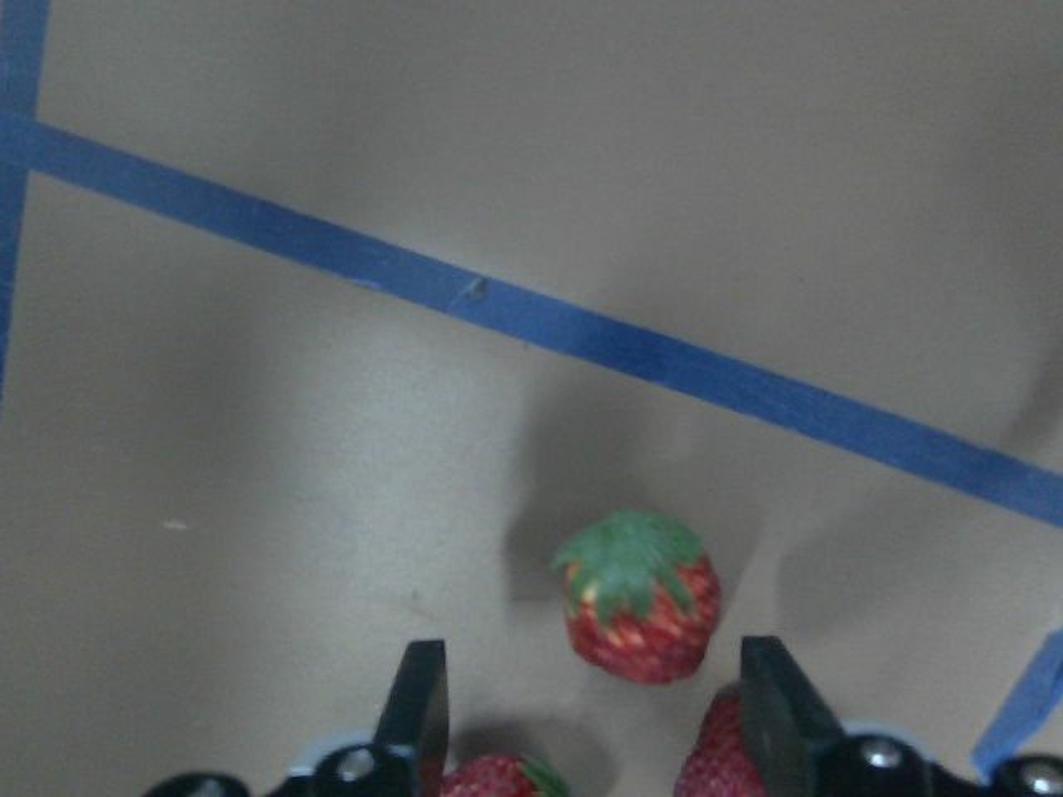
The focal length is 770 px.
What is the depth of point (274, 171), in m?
0.15
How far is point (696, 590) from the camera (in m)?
0.14
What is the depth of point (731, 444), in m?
0.15
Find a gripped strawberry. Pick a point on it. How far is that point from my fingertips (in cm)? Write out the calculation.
Where the fingertips would meet: at (592, 678), depth ≈ 16.0 cm
Gripped strawberry: at (640, 580), depth ≈ 13.9 cm
Forward = object depth - fingertip depth = 13.9 - 16.0 = -2.1 cm
Right of the fingertips ≈ 0.7 cm
Down from the fingertips ≈ -2.5 cm
Total distance = sqrt(forward^2 + right^2 + down^2) = sqrt((-2.1)^2 + 0.7^2 + (-2.5)^2) = 3.3 cm
